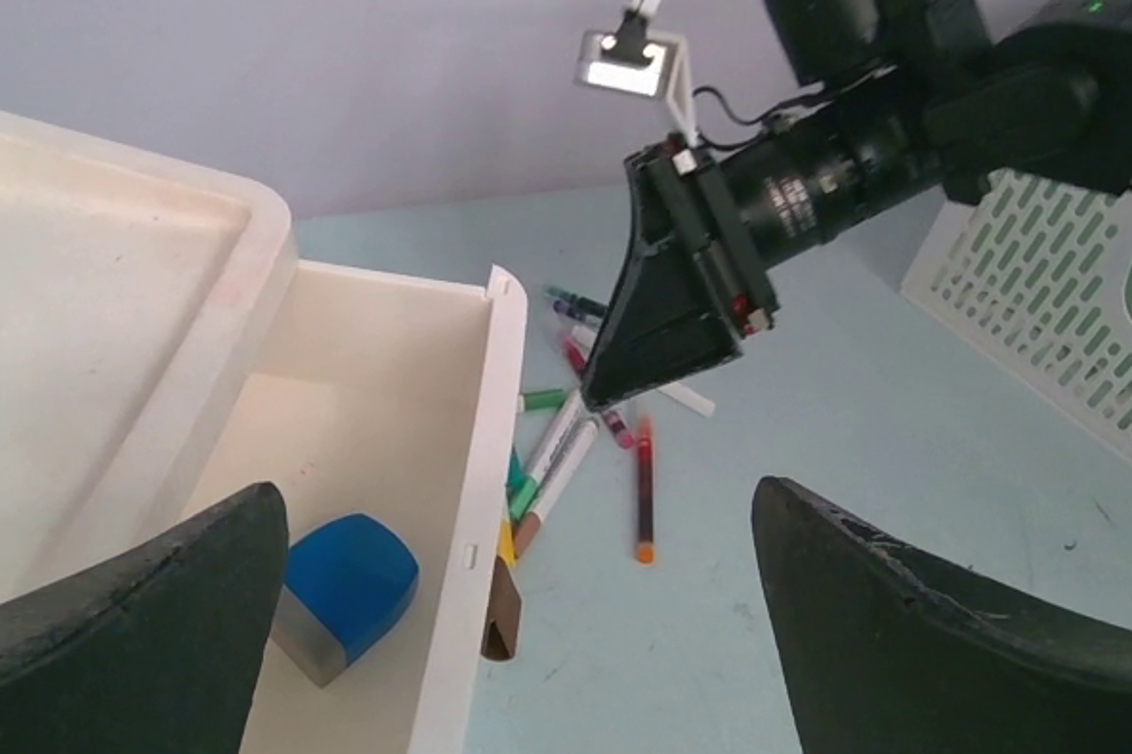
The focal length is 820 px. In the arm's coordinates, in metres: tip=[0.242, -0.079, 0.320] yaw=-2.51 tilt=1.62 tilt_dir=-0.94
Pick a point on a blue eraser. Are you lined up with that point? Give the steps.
Blue eraser: pixel (346, 594)
Going straight down, the gripper lands: below the image
Error right in the image ≈ -0.049 m
Error up in the image ≈ 0.051 m
Image right, in the arm's axes = (cos(yaw), sin(yaw)) = (cos(-2.51), sin(-2.51)) = (-0.807, -0.590)
Image up, in the arm's axes = (-sin(yaw), cos(yaw)) = (0.590, -0.807)
Move = error right · image right + error up · image up = -0.049 · (-0.807, -0.590) + 0.051 · (0.590, -0.807) = (0.070, -0.012) m
New position = tip + move = (0.242, -0.079) + (0.070, -0.012) = (0.312, -0.091) m
Distance to move = √(0.070² + (-0.012)²) = 0.071 m
Lined up (within 0.02 m)? 0.071 ≥ 0.02, so no
